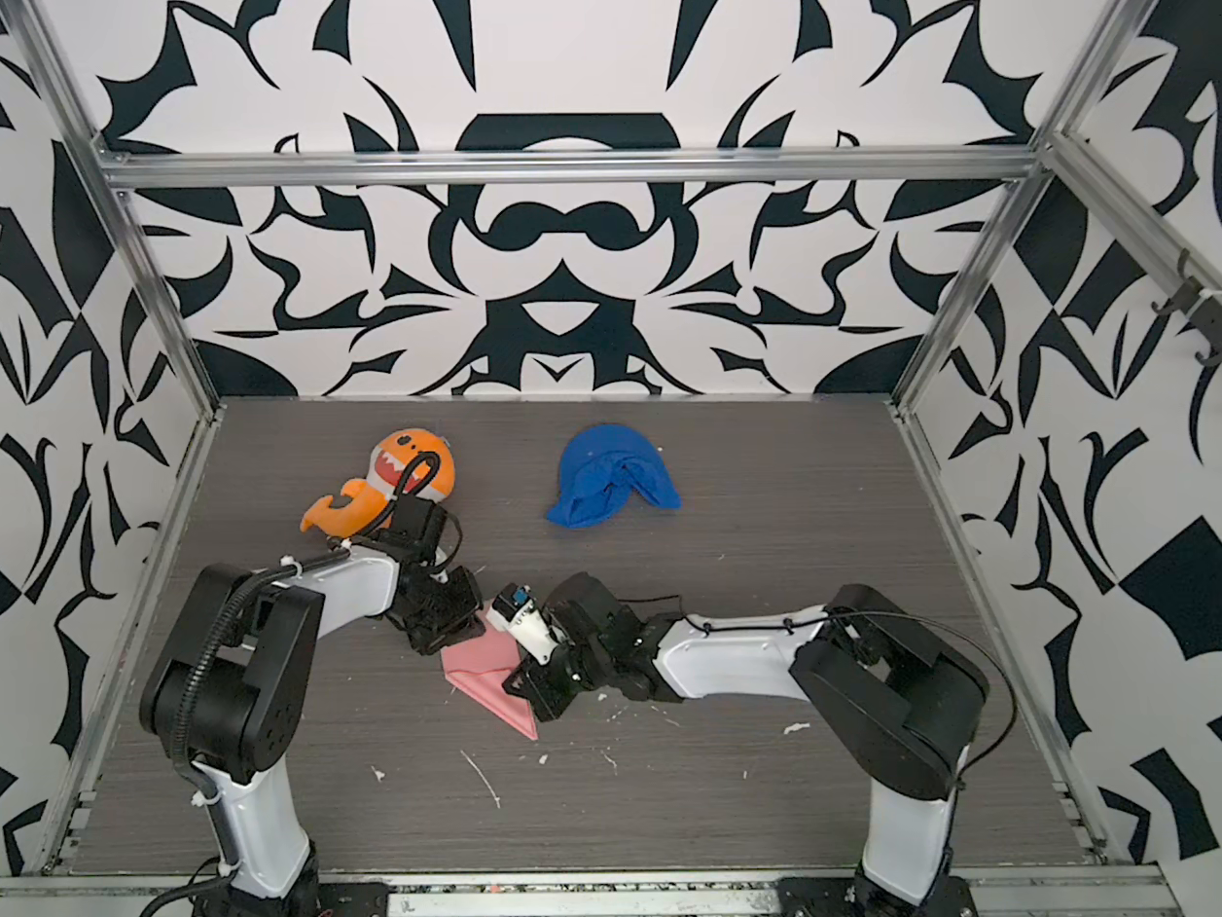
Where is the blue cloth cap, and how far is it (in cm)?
(599, 469), 107.3 cm
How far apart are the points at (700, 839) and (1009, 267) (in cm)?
87.9
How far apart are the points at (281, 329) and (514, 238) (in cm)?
40.8
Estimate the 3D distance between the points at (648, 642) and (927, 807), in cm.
25.7
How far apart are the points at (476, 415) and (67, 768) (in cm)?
76.0
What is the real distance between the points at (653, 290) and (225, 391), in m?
0.748
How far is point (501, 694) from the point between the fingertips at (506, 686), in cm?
1.2
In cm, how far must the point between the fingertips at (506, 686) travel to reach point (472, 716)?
5.4
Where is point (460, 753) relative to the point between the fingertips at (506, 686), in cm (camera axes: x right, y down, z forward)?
-5.3, 6.8, -3.9
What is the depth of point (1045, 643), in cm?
96.5
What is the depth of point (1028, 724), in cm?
90.0
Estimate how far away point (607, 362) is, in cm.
123.6
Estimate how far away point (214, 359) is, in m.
1.225
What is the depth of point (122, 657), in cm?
100.0
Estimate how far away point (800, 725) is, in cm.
88.9
